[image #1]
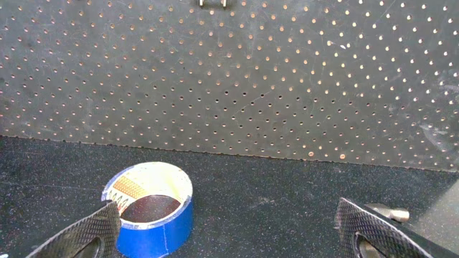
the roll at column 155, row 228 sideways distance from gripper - 6.7 centimetres to the left
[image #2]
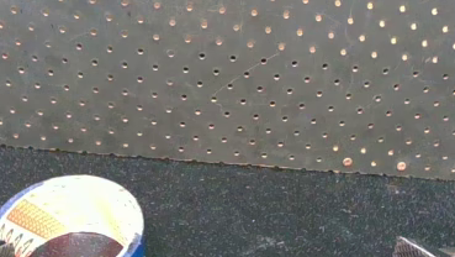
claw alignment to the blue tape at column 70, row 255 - 9.6 centimetres to the left, then 13.9 centimetres down
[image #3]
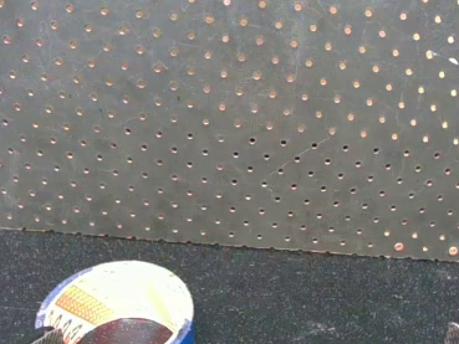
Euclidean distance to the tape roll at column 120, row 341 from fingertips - 21.2 centimetres
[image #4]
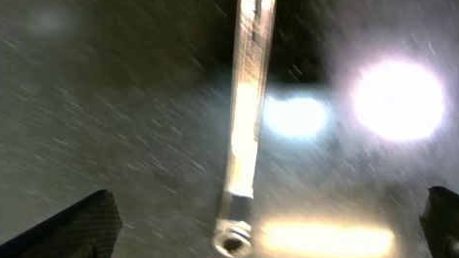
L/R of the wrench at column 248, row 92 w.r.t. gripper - left
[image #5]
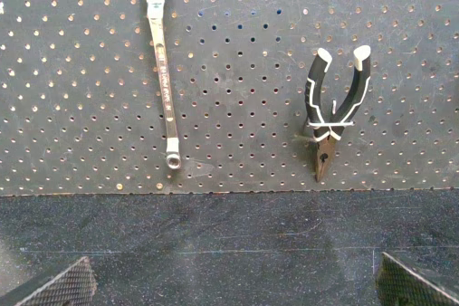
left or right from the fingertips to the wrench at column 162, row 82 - left
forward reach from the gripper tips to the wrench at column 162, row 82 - 23.3 centimetres
